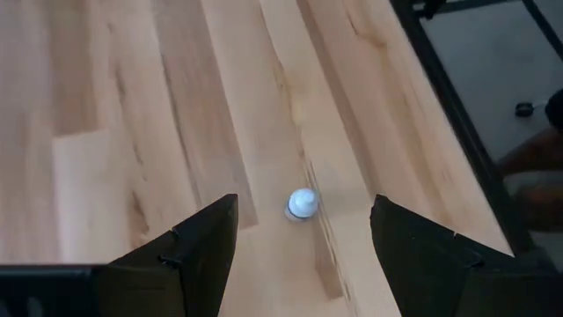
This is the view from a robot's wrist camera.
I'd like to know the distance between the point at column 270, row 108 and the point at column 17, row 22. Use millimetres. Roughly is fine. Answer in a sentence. That's roughly 225 millimeters.
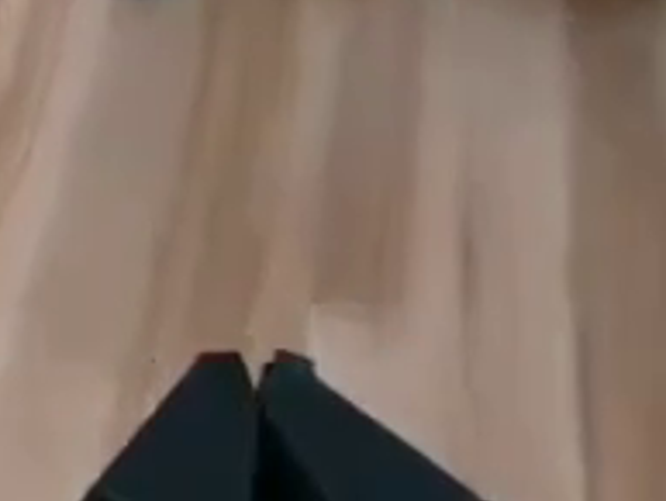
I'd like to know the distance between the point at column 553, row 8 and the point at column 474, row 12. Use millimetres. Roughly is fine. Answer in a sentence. That's roughly 35 millimeters.
